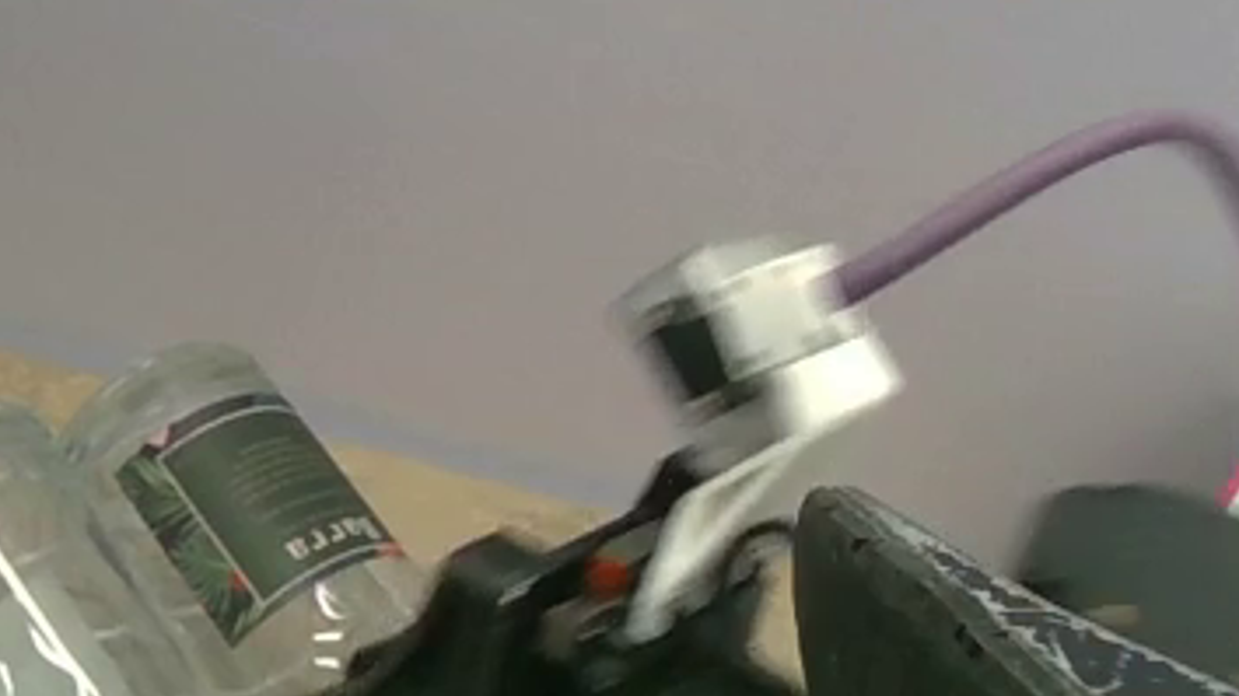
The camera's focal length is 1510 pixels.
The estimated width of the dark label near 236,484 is 7 cm.
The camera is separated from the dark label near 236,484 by 52 cm.
